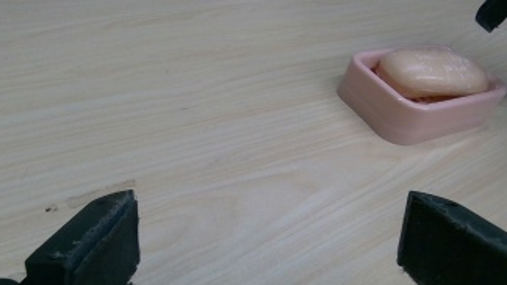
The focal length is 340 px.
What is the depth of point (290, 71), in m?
0.316
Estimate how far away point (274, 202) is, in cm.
21.2
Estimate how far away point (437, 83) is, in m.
0.262
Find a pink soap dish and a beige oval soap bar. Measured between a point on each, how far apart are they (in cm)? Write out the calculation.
Pink soap dish: pixel (406, 121), depth ≈ 25.4 cm
Beige oval soap bar: pixel (424, 72), depth ≈ 26.3 cm
Offset in the image plane ≈ 4.4 cm
Depth offset = 26.3 - 25.4 = 0.9 cm
Straight-line distance = √(offset in the image plane² + depth offset²) = √(4.4² + 0.9²) = 4.5 cm
